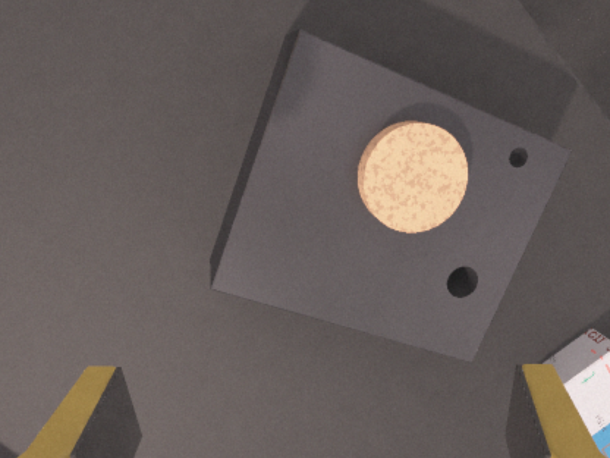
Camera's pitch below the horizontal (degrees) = 73°
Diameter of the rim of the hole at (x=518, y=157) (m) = 0.007 meters
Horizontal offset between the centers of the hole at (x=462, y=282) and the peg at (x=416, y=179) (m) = 0.045 meters
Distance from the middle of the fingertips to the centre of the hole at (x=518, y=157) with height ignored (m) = 0.091 meters
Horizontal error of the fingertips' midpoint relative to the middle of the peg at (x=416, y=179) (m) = 0.054 meters
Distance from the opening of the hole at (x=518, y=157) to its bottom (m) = 0.006 meters
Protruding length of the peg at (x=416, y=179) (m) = 0.008 meters
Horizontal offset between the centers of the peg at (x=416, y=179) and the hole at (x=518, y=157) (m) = 0.040 meters
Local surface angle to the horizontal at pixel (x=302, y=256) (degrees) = 0°
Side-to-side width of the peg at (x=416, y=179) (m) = 0.035 meters
